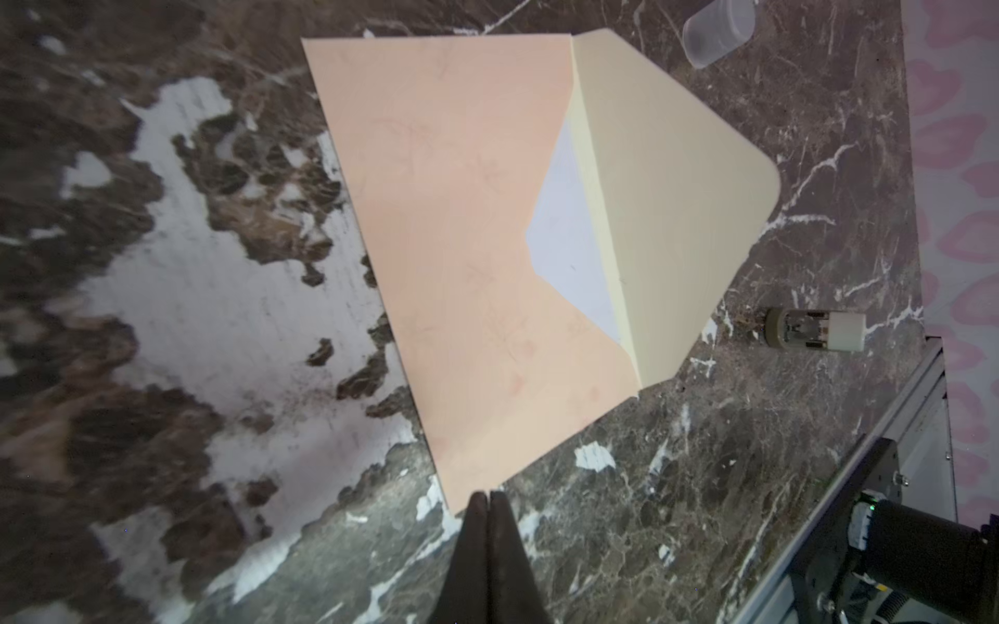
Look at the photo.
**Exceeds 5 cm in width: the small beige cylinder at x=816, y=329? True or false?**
false

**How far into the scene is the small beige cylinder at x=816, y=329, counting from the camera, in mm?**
The camera is 222 mm from the small beige cylinder at x=816, y=329.

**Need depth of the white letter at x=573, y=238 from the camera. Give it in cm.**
Approximately 15.8 cm.

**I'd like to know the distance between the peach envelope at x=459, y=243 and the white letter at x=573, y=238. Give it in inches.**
Around 2.2 in, point to point.

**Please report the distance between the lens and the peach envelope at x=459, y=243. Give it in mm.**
135 mm from the camera.

